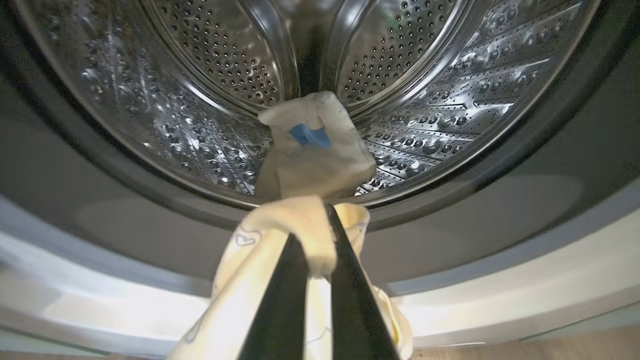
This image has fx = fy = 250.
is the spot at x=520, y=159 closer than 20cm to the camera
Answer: Yes.
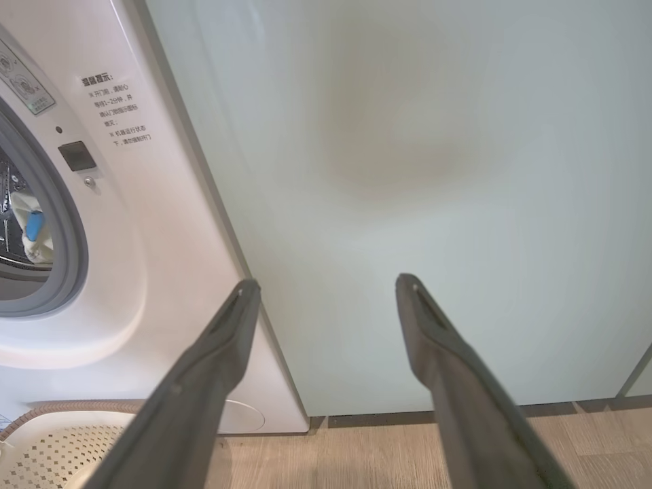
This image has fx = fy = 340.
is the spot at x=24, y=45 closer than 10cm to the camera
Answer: No.
